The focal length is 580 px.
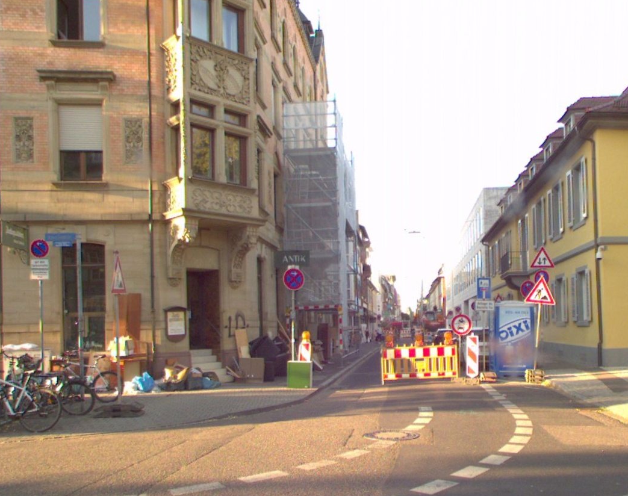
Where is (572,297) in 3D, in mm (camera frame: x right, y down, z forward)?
(9814, 1833, 21141)

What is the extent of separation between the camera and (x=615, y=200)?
1812 cm

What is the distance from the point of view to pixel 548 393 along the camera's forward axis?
12.6 metres

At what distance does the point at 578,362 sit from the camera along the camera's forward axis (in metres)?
20.1

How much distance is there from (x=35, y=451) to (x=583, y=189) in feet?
59.4

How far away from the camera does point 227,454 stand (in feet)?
23.2

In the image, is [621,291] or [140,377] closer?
[140,377]

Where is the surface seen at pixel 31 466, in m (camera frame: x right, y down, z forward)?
(-3.32, 2.57, 7.03)

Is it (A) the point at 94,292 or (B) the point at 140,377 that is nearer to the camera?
(B) the point at 140,377

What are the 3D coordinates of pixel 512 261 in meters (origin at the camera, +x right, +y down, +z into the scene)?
(11.79, 0.79, 33.52)

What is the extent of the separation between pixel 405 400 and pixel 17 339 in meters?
10.5

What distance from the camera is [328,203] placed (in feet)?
76.8

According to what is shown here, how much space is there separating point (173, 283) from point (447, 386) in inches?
310

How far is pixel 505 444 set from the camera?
703 centimetres

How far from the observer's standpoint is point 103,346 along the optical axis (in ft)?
54.1

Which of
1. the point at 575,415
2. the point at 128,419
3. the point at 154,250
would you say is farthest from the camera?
the point at 154,250

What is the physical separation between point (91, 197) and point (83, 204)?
30 centimetres

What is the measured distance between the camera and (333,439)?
7795mm

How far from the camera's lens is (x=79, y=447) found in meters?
8.11

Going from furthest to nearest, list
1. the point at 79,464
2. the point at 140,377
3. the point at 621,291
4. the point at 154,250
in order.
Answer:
the point at 621,291 → the point at 154,250 → the point at 140,377 → the point at 79,464

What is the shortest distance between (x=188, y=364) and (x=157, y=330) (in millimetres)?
1244

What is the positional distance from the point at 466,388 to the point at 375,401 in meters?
3.07

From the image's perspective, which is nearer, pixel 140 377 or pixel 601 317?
pixel 140 377
